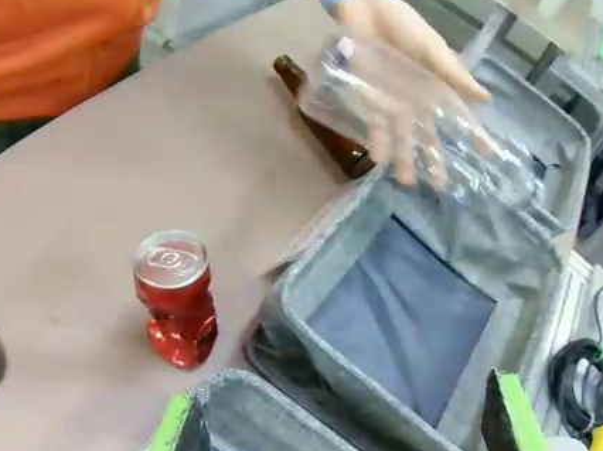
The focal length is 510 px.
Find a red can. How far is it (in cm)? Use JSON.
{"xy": [173, 276], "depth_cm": 33.3}
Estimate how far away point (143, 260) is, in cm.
34.0
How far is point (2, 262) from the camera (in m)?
0.434
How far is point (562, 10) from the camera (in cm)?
154.7
